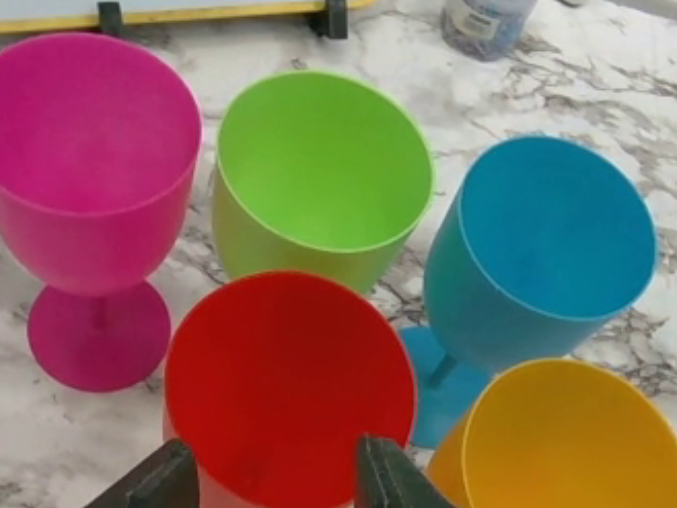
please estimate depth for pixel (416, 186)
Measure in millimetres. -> About 321 mm.
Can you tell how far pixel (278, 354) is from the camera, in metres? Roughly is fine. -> About 0.29 m.
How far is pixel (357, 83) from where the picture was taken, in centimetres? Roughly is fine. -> About 33 cm.
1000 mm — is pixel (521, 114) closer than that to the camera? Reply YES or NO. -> YES.
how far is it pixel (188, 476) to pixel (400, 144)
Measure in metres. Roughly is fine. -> About 0.22 m.
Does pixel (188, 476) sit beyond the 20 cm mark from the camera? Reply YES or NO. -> NO.
